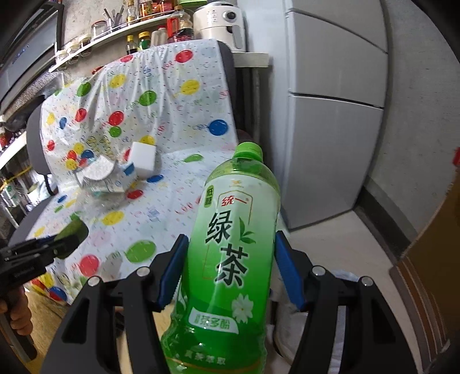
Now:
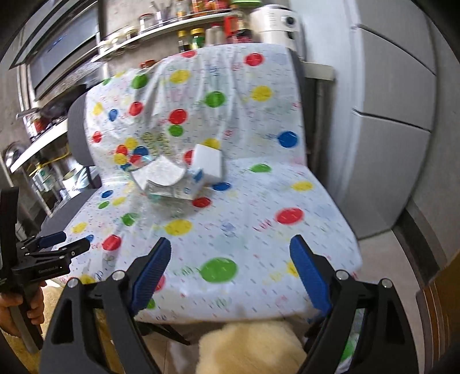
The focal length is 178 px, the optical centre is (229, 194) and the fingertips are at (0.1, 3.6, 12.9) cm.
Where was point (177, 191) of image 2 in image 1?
[111, 185]
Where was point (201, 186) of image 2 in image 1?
[132, 179]
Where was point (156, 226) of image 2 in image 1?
[95, 219]
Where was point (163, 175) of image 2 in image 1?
[99, 172]
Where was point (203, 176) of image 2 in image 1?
[134, 170]
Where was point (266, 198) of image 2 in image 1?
[192, 184]
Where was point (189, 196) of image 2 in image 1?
[121, 189]
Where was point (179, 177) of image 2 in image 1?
[110, 171]
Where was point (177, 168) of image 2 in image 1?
[111, 165]
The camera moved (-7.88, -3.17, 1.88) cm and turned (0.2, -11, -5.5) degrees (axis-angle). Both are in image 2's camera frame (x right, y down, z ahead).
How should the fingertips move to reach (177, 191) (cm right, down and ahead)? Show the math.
In image 1: (111, 185)
Lens distortion: too large to triangulate
Depth by eye: about 32.7 cm
Right of the camera: about -9.9 cm
Down from the camera: about -0.5 cm
Offset = (right, down, depth) - fingertips = (-9.9, -0.5, 32.7) - (0.1, 3.6, 12.9) = (-10.0, -4.1, 19.8) cm
Is that point where the fingertips would close? no
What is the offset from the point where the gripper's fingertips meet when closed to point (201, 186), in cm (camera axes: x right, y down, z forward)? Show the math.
In image 1: (132, 179)
Lens distortion: too large to triangulate
Depth by eye: about 35.9 cm
Right of the camera: about -5.8 cm
Down from the camera: about -1.5 cm
Offset = (right, down, depth) - fingertips = (-5.8, -1.5, 35.9) - (0.1, 3.6, 12.9) = (-5.9, -5.1, 23.0) cm
Is that point where the fingertips would close? no
